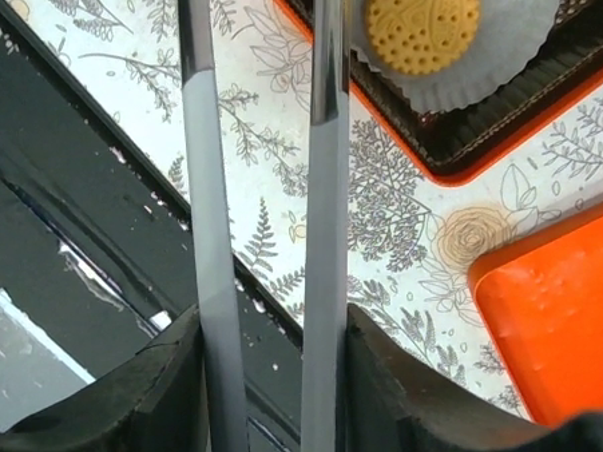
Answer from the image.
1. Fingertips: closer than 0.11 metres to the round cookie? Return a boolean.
false
